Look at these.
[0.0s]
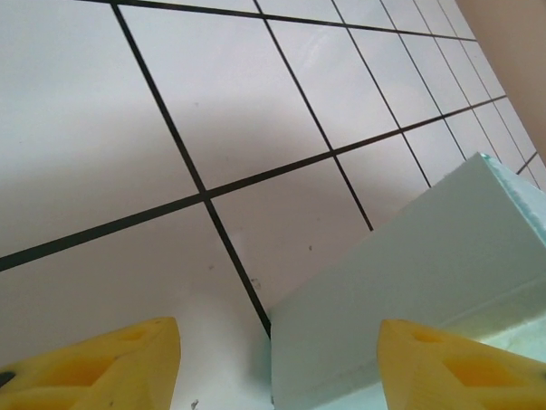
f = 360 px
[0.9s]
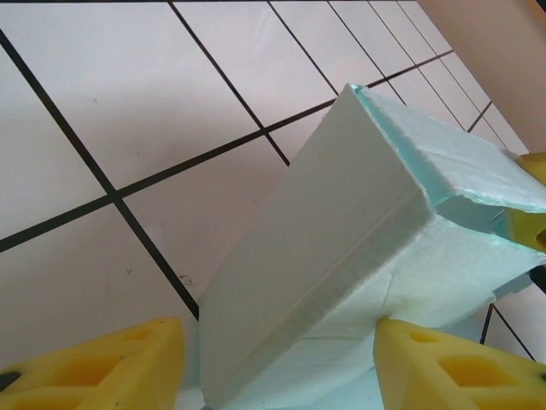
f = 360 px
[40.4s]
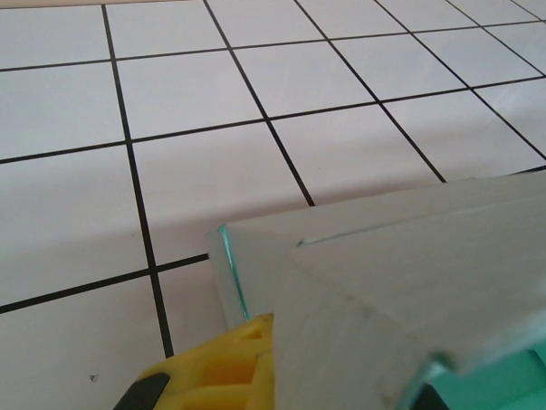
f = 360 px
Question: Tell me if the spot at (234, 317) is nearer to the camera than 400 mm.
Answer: yes

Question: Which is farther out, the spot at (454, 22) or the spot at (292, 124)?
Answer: spot at (454, 22)

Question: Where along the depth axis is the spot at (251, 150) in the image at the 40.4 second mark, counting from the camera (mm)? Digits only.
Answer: 248

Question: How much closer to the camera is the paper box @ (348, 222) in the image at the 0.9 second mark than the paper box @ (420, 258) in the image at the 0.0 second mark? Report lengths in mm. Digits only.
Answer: 23

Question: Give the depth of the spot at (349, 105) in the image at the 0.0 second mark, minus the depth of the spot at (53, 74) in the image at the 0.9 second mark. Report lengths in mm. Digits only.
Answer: 105

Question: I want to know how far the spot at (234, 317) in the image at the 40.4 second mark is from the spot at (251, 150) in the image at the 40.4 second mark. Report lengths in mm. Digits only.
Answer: 119

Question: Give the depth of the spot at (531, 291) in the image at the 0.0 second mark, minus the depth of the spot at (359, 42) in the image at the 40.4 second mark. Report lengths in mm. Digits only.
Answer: -287

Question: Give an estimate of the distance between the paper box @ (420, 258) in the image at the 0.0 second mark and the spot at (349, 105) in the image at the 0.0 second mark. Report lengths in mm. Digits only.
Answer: 182

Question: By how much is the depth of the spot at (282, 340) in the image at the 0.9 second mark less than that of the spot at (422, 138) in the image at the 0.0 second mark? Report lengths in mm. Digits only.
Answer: 225

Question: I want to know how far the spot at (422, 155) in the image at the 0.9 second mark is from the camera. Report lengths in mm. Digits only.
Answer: 69

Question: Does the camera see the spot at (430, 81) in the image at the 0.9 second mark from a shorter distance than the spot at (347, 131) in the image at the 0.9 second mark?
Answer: no

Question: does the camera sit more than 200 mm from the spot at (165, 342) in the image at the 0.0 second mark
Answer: no

